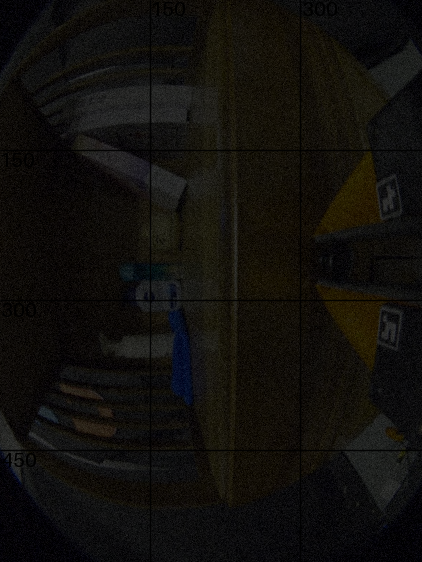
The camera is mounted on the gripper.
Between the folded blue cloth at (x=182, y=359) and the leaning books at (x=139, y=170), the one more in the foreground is the leaning books.
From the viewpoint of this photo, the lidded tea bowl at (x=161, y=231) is 38.6 cm away.
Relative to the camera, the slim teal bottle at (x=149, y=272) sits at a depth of 43.7 cm.
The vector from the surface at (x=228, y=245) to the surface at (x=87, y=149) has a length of 32.4 cm.
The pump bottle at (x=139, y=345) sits 40.3 cm from the camera.
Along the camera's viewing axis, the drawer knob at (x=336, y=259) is 10.5 cm out.
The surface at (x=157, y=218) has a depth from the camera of 38.8 cm.
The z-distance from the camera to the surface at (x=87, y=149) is 25.9 cm.
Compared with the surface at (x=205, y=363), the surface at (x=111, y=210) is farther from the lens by 22.7 cm.
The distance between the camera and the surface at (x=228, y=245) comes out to 12.0 cm.
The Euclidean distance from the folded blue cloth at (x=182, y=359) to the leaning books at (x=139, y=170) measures 29.8 cm.
